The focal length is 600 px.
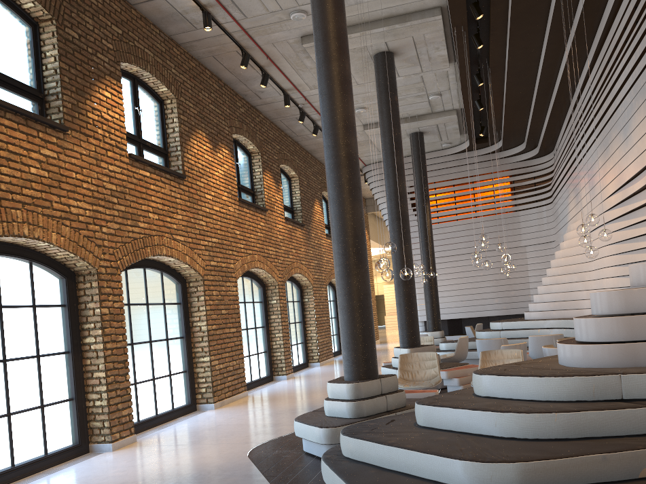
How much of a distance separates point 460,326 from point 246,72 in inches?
445

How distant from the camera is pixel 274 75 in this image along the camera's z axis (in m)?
12.0

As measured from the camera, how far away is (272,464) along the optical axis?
5780mm

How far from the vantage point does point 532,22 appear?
9948 mm

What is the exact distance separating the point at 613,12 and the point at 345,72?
446cm

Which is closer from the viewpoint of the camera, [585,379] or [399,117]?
[585,379]

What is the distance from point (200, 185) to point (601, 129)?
261 inches

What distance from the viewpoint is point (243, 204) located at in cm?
1228

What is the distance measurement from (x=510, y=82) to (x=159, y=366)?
8.82 m

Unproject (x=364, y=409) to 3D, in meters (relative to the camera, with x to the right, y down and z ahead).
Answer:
(0.42, 1.71, 5.98)

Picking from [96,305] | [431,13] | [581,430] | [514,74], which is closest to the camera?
[581,430]

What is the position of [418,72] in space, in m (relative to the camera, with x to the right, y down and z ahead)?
(1.87, -3.31, 12.18)

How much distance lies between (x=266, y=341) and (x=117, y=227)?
20.5ft

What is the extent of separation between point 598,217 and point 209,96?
23.1 ft

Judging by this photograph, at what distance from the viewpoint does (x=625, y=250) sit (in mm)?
9317

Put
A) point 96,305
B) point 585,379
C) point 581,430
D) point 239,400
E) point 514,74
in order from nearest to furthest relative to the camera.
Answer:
1. point 581,430
2. point 585,379
3. point 96,305
4. point 239,400
5. point 514,74

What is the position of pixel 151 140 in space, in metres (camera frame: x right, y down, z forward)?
(-2.70, -1.59, 9.63)

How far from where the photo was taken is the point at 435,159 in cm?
1892

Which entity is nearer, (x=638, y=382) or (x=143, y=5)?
(x=638, y=382)

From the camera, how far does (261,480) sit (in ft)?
17.0

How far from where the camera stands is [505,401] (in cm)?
406

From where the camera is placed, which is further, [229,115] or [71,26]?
[229,115]

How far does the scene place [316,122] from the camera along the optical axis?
15.1 meters
